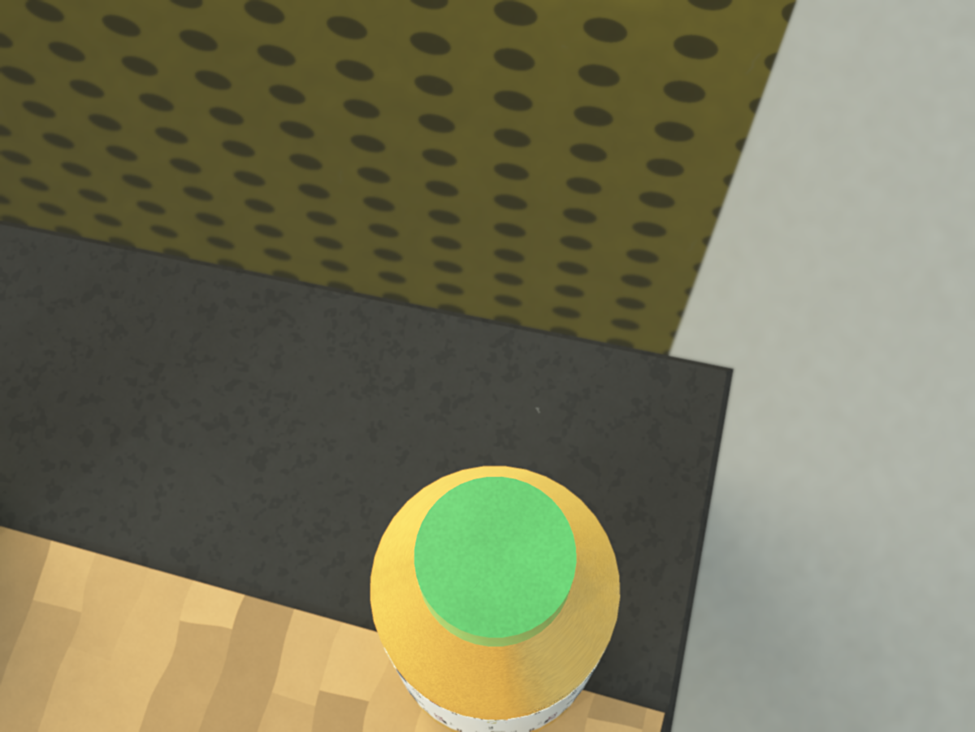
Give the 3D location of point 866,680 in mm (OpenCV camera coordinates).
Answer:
(306, 254, 1186)

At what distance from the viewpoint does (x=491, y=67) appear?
2.162ft

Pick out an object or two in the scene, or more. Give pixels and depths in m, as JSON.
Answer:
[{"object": "bottle", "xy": [495, 599], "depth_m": 0.268}]

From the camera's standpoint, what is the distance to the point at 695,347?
4.178 feet

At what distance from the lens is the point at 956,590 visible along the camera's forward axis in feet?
3.96

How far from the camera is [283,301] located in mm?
413

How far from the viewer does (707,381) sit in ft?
1.33

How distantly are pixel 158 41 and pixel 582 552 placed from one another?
0.49 meters

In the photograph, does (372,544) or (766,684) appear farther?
(766,684)

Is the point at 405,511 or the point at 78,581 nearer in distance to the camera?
the point at 405,511

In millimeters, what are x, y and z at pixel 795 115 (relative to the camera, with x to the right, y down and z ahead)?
(282, -228, 1342)

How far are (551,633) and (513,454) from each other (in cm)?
11.9

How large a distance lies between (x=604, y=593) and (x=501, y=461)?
105 millimetres

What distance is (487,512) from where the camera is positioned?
0.895 ft

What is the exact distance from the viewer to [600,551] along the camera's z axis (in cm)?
30.0

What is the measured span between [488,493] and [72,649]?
0.16 m

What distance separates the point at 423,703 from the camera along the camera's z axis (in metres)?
0.34
